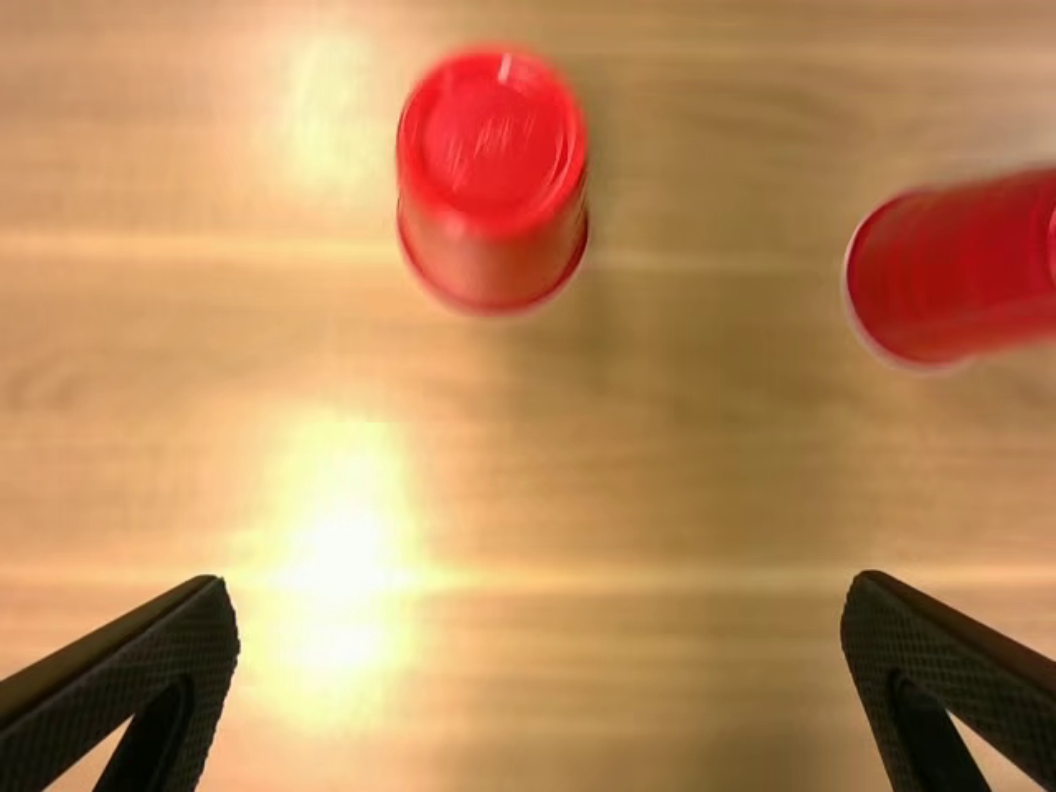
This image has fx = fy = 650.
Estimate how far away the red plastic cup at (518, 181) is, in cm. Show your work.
Physical size ~ 6.0 cm
Opposite edges: (400, 181), (584, 181)
Size in the image = 584 - 400 = 184 px
Depth = focal length * physical size / size in the image = 650 * 6.0 / 184 = 21.2 cm
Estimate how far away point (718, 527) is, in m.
0.334
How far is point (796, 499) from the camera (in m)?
0.337
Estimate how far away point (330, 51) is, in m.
0.309
